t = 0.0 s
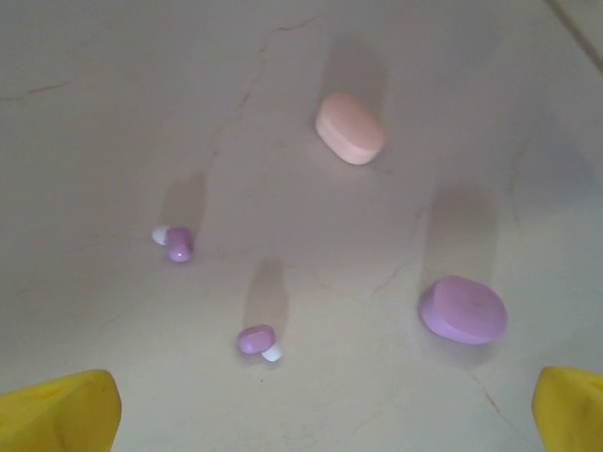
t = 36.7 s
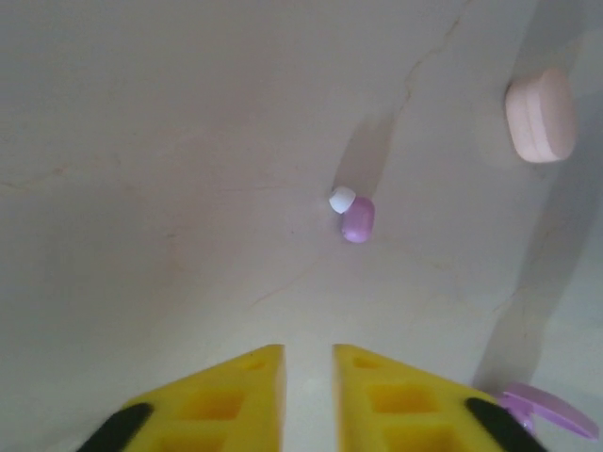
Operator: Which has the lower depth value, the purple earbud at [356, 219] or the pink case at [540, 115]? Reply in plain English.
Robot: Between the purple earbud at [356, 219] and the pink case at [540, 115], the lens is nearest to the purple earbud.
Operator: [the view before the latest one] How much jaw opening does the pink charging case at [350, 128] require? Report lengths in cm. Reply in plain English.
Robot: Measured across, the pink charging case at [350, 128] comes to 6.0 cm.
